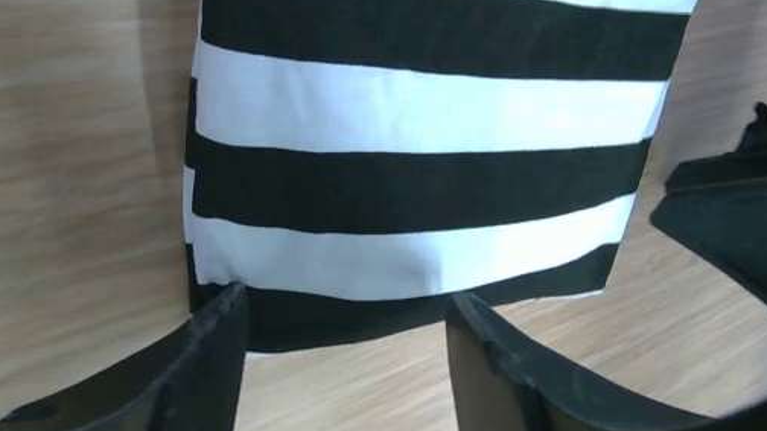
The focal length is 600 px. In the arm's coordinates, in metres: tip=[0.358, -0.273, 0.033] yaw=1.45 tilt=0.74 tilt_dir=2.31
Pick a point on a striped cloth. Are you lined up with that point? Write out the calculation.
Striped cloth: at (439, 43)
Going straight down, the gripper lands at: (339, 293)
Error right in the image: about 0.024 m
Error up in the image: about 0.061 m
Image right, in the arm's axes = (cos(yaw), sin(yaw)) = (cos(1.45), sin(1.45)) = (0.121, 0.993)
Image up, in the arm's axes = (-sin(yaw), cos(yaw)) = (-0.993, 0.121)
Move = error right * image right + error up * image up = 0.024 * (0.121, 0.993) + 0.061 * (-0.993, 0.121) = (-0.058, 0.031) m
New position = tip + move = (0.358, -0.273) + (-0.058, 0.031) = (0.300, -0.242) m
Distance to move = sqrt((-0.058)^2 + 0.031^2) = 0.066 m
Lined up (within 0.02 m)? 0.066 >= 0.02, so no
